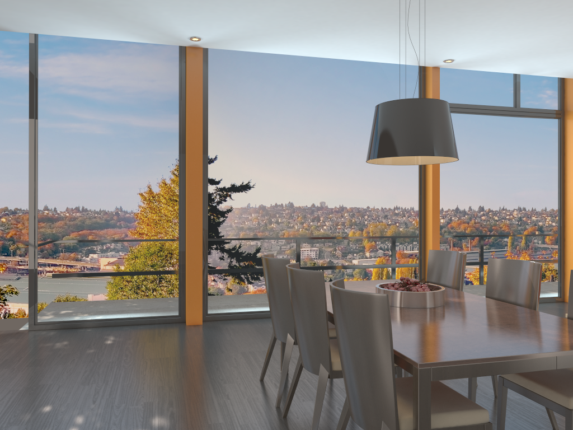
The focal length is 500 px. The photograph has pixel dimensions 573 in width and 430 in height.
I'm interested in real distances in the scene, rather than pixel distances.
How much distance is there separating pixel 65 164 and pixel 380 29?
366cm

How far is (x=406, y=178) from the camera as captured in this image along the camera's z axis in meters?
6.50

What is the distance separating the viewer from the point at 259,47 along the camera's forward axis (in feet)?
18.5

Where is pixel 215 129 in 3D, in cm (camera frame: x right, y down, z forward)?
(-84, -96, 588)

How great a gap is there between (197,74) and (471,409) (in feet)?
15.3

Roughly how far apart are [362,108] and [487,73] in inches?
76.2

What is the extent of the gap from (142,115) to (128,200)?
0.98 metres

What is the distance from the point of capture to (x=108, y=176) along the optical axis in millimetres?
5569

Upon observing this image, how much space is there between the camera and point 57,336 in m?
5.08

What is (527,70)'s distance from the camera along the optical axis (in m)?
6.56

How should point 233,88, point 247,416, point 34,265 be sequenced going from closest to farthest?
point 247,416 < point 34,265 < point 233,88

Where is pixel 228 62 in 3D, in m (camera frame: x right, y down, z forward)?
(-0.70, -1.76, 5.91)

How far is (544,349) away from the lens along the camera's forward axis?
207cm

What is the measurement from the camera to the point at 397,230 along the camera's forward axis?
21.2 ft

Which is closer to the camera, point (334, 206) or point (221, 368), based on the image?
point (221, 368)

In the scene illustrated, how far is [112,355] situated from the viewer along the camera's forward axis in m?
4.43

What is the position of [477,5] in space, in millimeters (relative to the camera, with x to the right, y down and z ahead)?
(1729, -1852, 4490)

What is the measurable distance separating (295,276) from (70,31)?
3985mm

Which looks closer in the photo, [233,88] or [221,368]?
[221,368]

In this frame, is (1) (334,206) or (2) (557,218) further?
(2) (557,218)

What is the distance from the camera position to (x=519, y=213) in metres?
6.94

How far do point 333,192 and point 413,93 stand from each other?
1.72 meters

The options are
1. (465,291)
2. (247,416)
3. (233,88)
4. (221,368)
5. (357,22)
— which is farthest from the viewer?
(465,291)
